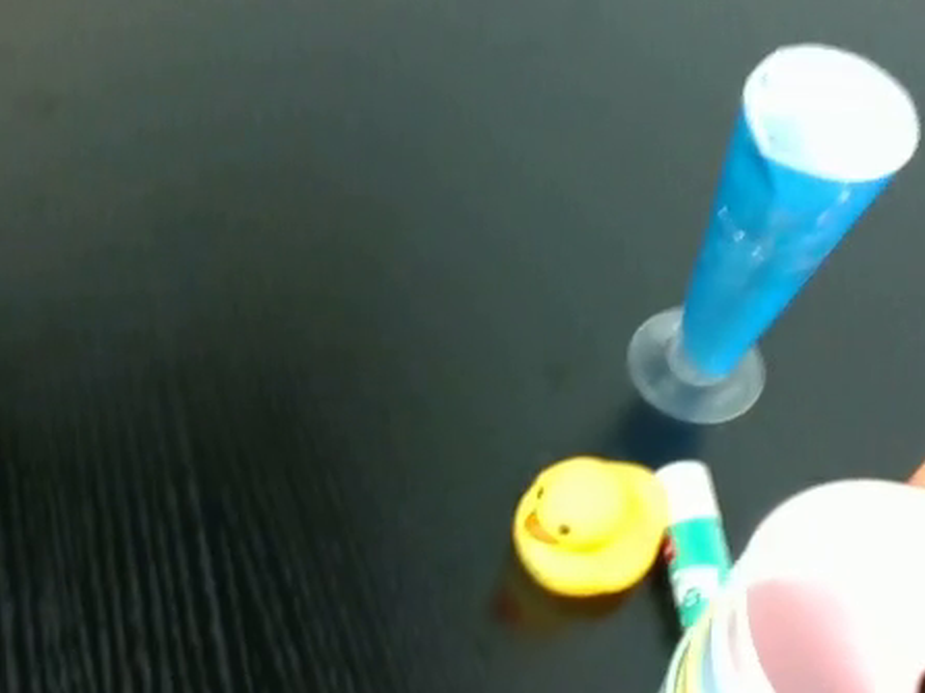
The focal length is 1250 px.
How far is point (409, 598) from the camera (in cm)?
38.6
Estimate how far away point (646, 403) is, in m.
0.448
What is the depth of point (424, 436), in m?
0.422
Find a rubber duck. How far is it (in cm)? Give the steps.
Position in the image: (590, 519)
Endpoints: (513, 525), (664, 525)
Apparent size = 664 − 513 = 151 px
Physical size ≈ 4.9 cm
Distance = focal length × physical size / apparent size = 1250 × 4.9 / 151 = 40.6 cm
